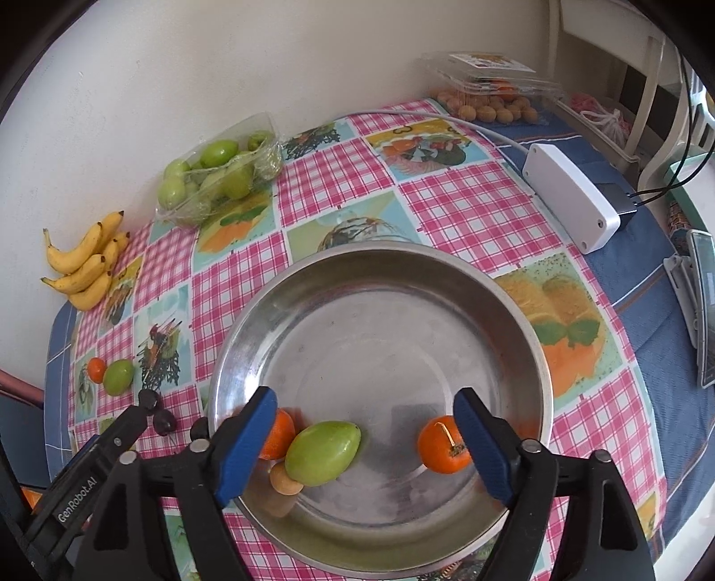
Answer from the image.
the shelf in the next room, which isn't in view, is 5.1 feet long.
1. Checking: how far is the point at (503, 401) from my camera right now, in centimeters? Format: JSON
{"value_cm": 16.4}
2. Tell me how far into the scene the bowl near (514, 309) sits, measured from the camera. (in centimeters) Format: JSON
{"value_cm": 15.8}
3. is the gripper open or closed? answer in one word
open
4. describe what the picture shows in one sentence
a black gripper with blue pads reaches over a shiny metal bowl with some fruit in it, on a table with a pink checked, fruit-printed cover and more fruit around it.
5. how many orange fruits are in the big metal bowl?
there are two orange fruits in the bowl.
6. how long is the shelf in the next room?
5.1 feet
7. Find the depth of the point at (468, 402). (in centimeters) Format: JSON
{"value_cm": 9.5}
